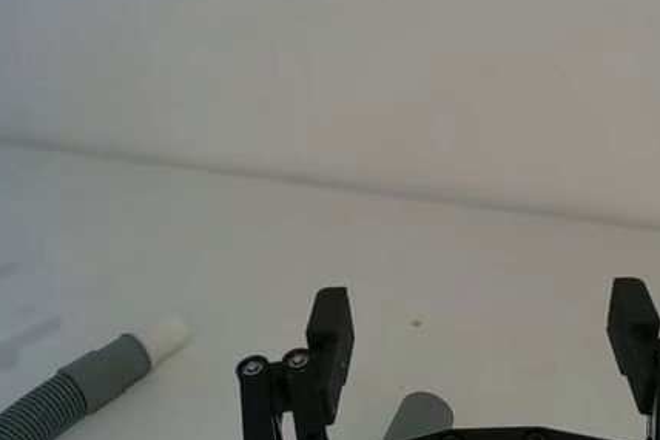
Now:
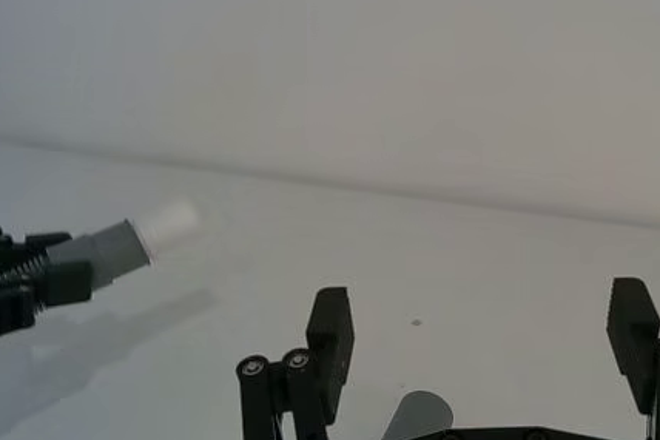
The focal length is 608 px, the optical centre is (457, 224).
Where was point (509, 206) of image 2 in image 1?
[507, 206]
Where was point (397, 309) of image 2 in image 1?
[396, 309]
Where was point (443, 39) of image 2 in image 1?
[442, 40]
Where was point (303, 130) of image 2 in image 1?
[301, 130]
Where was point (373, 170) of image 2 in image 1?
[372, 170]
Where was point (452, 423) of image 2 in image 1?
[452, 423]
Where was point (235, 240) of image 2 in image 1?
[233, 240]
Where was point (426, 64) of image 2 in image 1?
[425, 64]
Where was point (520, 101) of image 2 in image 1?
[519, 101]
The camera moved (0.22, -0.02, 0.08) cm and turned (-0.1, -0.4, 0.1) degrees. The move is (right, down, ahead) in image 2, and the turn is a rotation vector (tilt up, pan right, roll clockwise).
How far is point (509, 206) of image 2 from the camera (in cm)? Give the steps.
Match in image 1: (507, 206)
Lens distortion: small
Corrected for the turn = (507, 206) rotated by (0.1, 0.4, -0.1) degrees = (511, 205)
Disparity in x = 511 - 509 = 2 px, too small to triangulate
Depth ≈ 49.7 cm
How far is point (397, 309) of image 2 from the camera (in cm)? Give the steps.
Match in image 1: (396, 309)
Lens distortion: small
Corrected for the turn = (396, 309) rotated by (0.1, 0.4, -0.1) degrees = (400, 308)
Disparity in x = 400 - 397 = 3 px, too small to triangulate
Depth ≈ 37.3 cm
